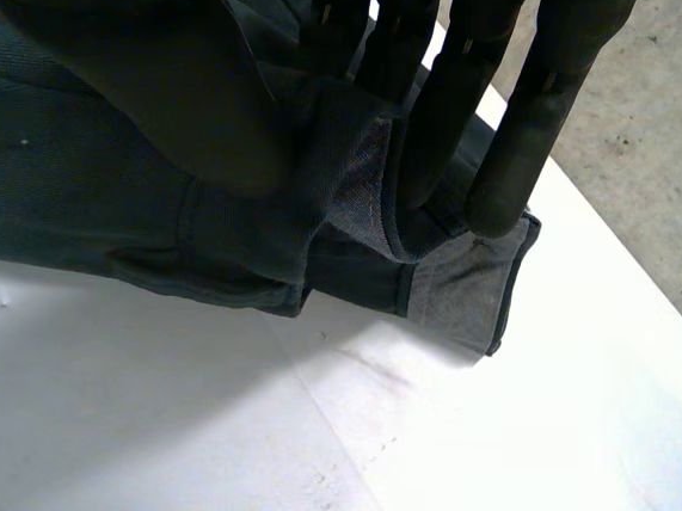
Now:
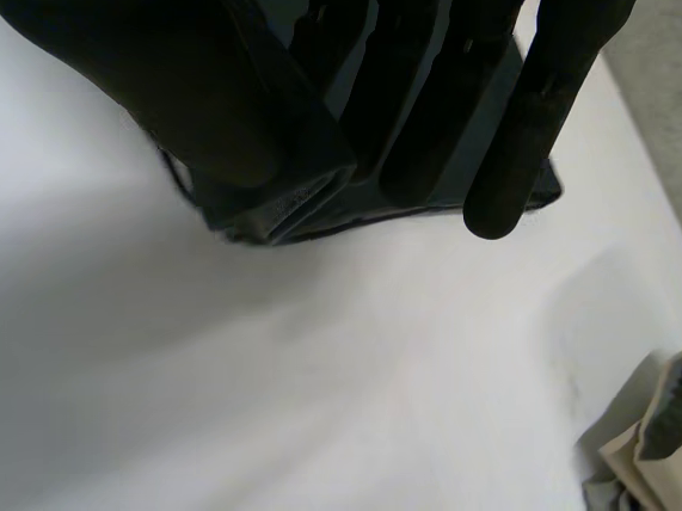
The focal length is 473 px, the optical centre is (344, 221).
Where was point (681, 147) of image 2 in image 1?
[621, 192]
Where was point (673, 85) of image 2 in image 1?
[595, 135]
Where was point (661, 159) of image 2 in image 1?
[605, 208]
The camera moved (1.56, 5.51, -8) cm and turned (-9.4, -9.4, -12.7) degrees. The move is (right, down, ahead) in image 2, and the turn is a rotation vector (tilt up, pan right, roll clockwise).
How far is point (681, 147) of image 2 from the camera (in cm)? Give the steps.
In image 1: (621, 192)
Lens distortion: small
Without the rotation = (621, 192) rotated by (9.4, 9.4, 12.7) degrees = (751, 185)
Shift in x = 751 − 681 = 70 px
Pixels from centre = 751 − 344 = 407 px
Depth = (focal length × move right − pixels from centre × move ahead) / shift = (473 × 1.56 − 407 × (-8)) / 70 = (737.88 − (-3256)) / 70 = 3993.88 / 70 = 57.1 cm
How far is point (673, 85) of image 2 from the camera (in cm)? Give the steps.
In image 1: (595, 135)
Lens distortion: small
Without the rotation = (595, 135) rotated by (9.4, 9.4, 12.7) degrees = (742, 114)
Shift in x = 742 − 673 = 69 px
Pixels from centre = 742 − 344 = 398 px
Depth = (focal length × move right − pixels from centre × move ahead) / shift = (473 × 1.56 − 398 × (-8)) / 69 = (737.88 − (-3184)) / 69 = 3921.88 / 69 = 56.8 cm
